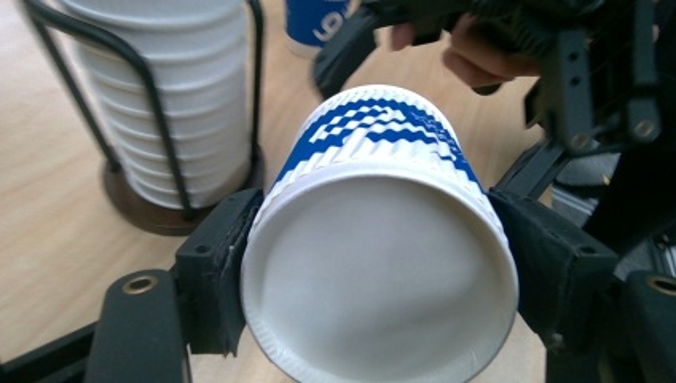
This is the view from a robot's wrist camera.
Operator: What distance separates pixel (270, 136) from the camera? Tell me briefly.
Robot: Maybe 29.3 cm.
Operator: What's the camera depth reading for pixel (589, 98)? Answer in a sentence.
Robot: It's roughly 12.7 cm from the lens.
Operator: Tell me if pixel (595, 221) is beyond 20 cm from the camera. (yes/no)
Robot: yes
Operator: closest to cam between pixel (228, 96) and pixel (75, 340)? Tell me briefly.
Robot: Pixel (75, 340), by the look of it.
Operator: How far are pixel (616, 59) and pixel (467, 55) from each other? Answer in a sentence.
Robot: My estimate is 6.7 cm.
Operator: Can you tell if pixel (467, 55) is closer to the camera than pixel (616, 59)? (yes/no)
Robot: no
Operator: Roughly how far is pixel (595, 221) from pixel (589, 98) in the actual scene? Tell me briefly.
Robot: Best guess: 41.1 cm.
